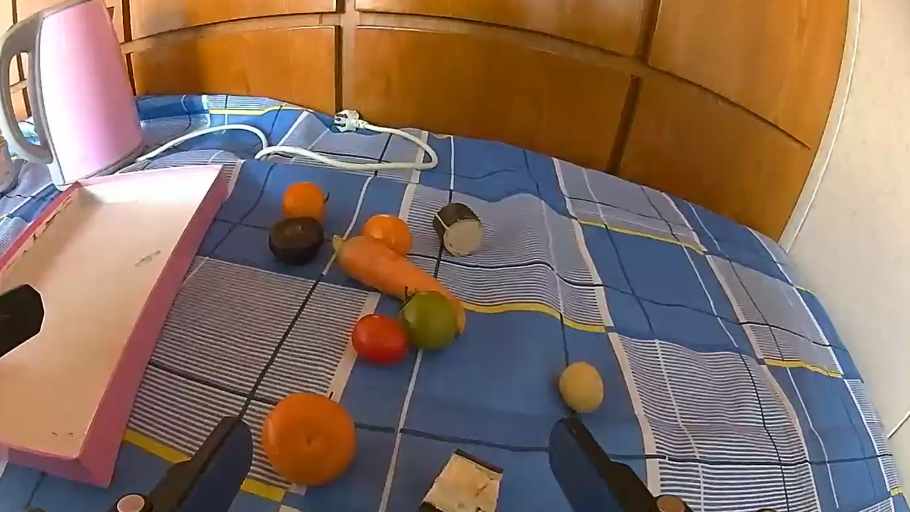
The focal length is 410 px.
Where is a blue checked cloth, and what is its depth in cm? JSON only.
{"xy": [738, 404], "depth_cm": 20.5}
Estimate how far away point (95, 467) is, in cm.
13.3
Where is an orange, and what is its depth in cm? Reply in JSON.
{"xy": [308, 434], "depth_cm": 15.3}
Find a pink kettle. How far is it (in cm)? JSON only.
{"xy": [81, 98], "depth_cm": 31.2}
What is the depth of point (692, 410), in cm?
20.4
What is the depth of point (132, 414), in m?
0.175
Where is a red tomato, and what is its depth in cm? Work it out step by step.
Pixel: (377, 339)
Edge pixels: (352, 332), (407, 345)
Span in the image = √((407 − 352)² + (345 − 332)²) = 57 px
Real span ≈ 3.1 cm
Distance = focal length × real span ÷ span in the image = 410 × 3.1 ÷ 57 = 22.3 cm
